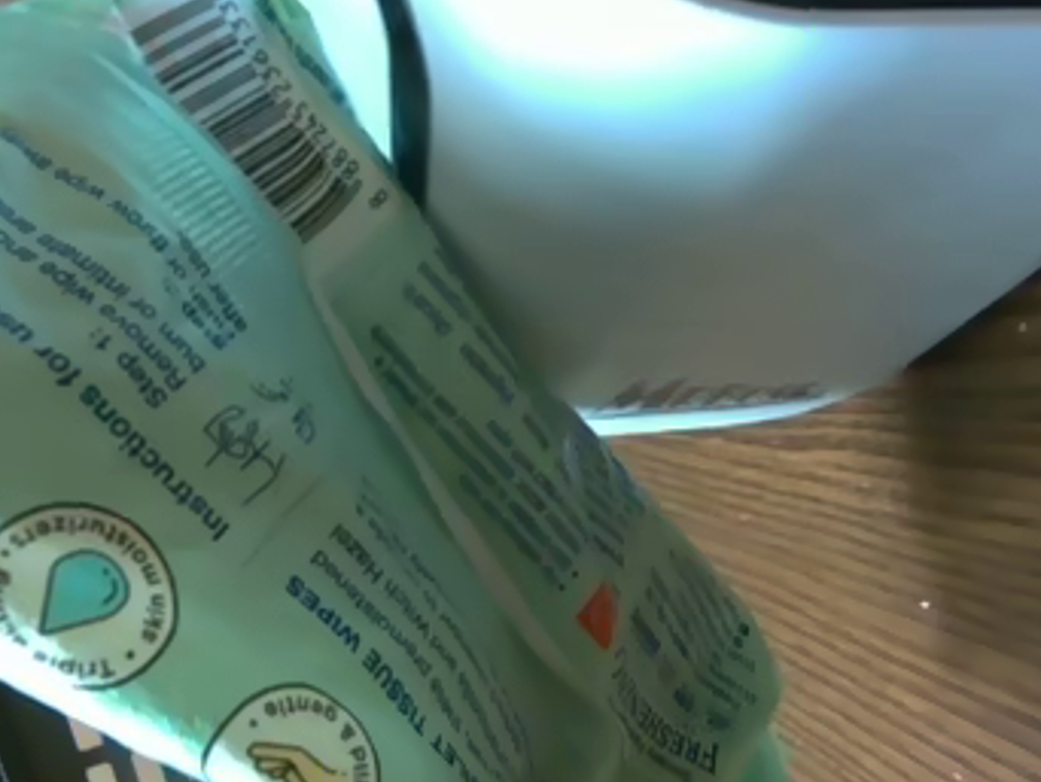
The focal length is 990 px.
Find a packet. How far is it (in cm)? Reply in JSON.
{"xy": [41, 354], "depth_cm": 6.7}
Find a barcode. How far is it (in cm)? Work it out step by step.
Pixel: (208, 59)
Opposite edges: (172, 7), (333, 221)
Size in the image = sqrt((333 - 172)^2 + (221 - 7)^2) = 268 px
Actual size: about 2.1 cm
Distance from the camera = focal length * actual size / size in the image = 990 * 2.1 / 268 = 7.8 cm
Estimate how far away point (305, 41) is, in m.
0.081
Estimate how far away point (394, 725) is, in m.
0.074
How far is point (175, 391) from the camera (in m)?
0.071
